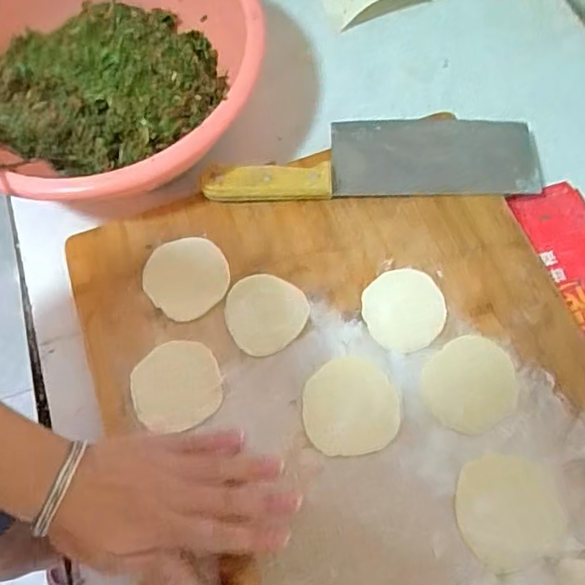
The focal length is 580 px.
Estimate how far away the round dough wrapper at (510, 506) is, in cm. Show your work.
Endpoints: (505, 454), (505, 573)
Physical span ≈ 8.1 cm
Apparent span = 573 - 454 = 119 px
Distance from the camera = focal length × physical span / apparent span = 580 × 8.1 / 119 = 39.5 cm
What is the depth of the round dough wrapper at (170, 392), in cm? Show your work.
Endpoints: (176, 340), (176, 433)
Physical span ≈ 7.1 cm
Apparent span = 433 - 340 = 93 px
Distance from the camera = focal length × physical span / apparent span = 580 × 7.1 / 93 = 44.3 cm
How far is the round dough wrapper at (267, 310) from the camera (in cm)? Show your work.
Endpoints: (224, 315), (309, 315)
Physical span ≈ 6.8 cm
Apparent span = 309 - 224 = 85 px
Distance from the camera = focal length × physical span / apparent span = 580 × 6.8 / 85 = 46.4 cm
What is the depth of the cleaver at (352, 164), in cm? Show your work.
Endpoints: (206, 179), (542, 170)
Physical span ≈ 29.3 cm
Apparent span = √((542 - 206)² + (179 - 170)²) = 336 px
Distance from the camera = focal length × physical span / apparent span = 580 × 29.3 / 336 = 50.6 cm
